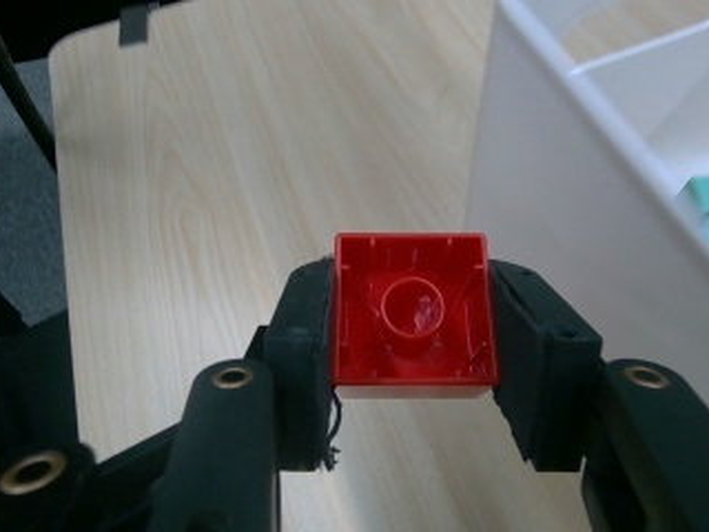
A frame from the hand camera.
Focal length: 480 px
The Euclidean distance from the white bin at (550, 222) to the surface at (617, 222) measures 3.0 cm.
The camera depth at the red brick at (413, 318) is 9.3 cm.
The distance between the lens and the white bin at (550, 222) is 12.9 cm.
The segment joining the surface at (699, 162) and the red brick at (413, 318) has a length of 24.2 cm.
Out of the surface at (153, 54) and the surface at (586, 260), the one further from the camera is the surface at (153, 54).
The surface at (699, 162) and the surface at (617, 222) differ in depth, and the closer of them is the surface at (617, 222).
The camera depth at the surface at (550, 58) is 10.1 cm.
